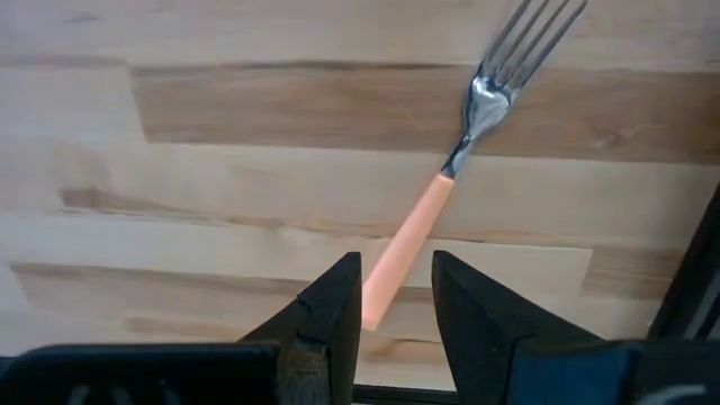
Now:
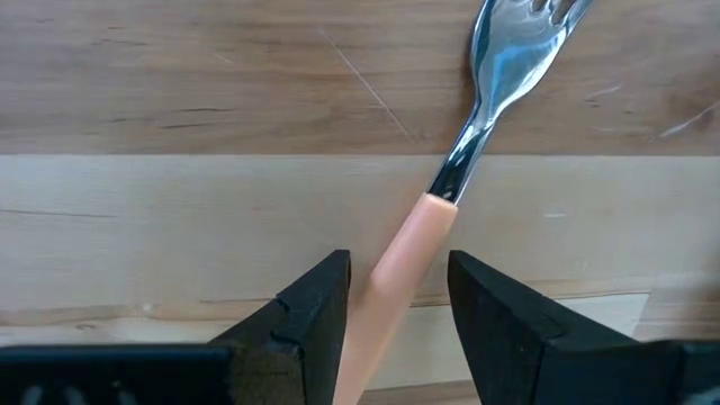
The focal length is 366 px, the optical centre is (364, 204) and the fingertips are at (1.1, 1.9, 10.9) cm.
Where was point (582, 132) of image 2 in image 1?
[534, 144]
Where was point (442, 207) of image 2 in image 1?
[447, 182]
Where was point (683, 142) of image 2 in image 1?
[602, 152]
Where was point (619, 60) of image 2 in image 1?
[554, 105]
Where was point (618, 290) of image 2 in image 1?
[570, 244]
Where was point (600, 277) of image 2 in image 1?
[554, 233]
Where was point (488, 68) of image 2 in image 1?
[473, 112]
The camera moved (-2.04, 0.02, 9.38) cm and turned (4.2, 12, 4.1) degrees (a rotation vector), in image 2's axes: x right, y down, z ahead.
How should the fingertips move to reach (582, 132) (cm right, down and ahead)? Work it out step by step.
Match in image 1: (534, 144)
Lens distortion: small
Without the rotation = (534, 144) rotated by (-4.2, -12, -4.1) degrees = (443, 166)
Shift in x = 443 - 582 = -139 px
Pixels from centre = 443 - 364 = 79 px
Depth = (focal length * move right - pixels from centre * move ahead) / shift = (366 * (-2.04) - 79 * 9.38) / (-139) = (-746.64 - 741.02) / (-139) = -1487.66 / (-139) = 10.7 cm
Right of the camera = (x - centre x) * depth / focal length = (582 - 364) * 10.7 / 366 = 6.4 cm
Down from the camera = (y - centre y) * depth / focal length = (132 - 204) * 10.7 / 366 = -2.1 cm
Offset = (right, down, depth) - fingertips = (6.4, -2.1, 10.7) - (1.1, 1.9, 10.9) = (5.3, -4.0, -0.2) cm
Would closing now pinch that exact spot? no
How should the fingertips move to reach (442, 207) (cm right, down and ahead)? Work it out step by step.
Match in image 1: (447, 182)
Lens distortion: small
Without the rotation = (447, 182) rotated by (-4.2, -12, -4.1) degrees = (368, 206)
Shift in x = 368 - 442 = -74 px
Pixels from centre = 368 - 364 = 4 px
Depth = (focal length * move right - pixels from centre * move ahead) / shift = (366 * (-2.04) - 4 * 9.38) / (-74) = (-746.64 - 37.52) / (-74) = -784.16 / (-74) = 10.6 cm
Right of the camera = (x - centre x) * depth / focal length = (442 - 364) * 10.6 / 366 = 2.3 cm
Down from the camera = (y - centre y) * depth / focal length = (207 - 204) * 10.6 / 366 = 0.1 cm
Offset = (right, down, depth) - fingertips = (2.3, 0.1, 10.6) - (1.1, 1.9, 10.9) = (1.2, -1.8, -0.3) cm
Would closing now pinch that exact spot? maybe
